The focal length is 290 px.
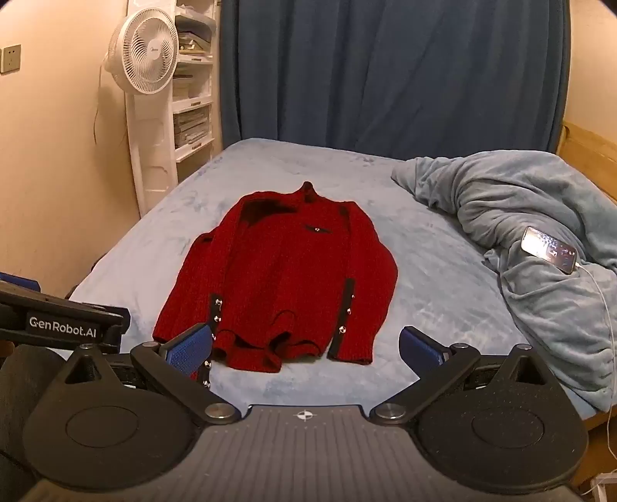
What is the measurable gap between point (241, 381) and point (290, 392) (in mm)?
71

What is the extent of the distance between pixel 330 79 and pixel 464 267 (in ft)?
3.655

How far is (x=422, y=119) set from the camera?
1303 millimetres

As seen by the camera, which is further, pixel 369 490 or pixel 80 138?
pixel 80 138

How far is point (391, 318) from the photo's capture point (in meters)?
0.519

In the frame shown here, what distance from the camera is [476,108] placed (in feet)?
3.951

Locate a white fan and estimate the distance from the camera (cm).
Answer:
(145, 58), 65.7 cm

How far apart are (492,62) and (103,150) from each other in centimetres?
194.3

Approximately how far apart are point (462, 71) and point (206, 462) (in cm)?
170.6

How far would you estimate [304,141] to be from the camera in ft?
4.823

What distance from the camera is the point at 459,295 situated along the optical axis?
589mm

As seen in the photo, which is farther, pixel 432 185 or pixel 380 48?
pixel 380 48

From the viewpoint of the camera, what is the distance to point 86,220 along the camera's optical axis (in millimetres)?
902

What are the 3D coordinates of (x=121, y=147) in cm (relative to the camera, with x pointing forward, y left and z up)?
(102.5, 81.5, 50.3)

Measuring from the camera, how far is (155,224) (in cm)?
69.7

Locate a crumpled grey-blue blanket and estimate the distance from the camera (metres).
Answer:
(521, 232), 0.566 metres

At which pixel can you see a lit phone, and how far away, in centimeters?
(550, 250), 50.3 centimeters

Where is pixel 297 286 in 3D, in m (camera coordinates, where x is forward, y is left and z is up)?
(0.478, 0.012, -0.042)

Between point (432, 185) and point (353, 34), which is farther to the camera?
point (353, 34)

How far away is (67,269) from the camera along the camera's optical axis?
822 mm
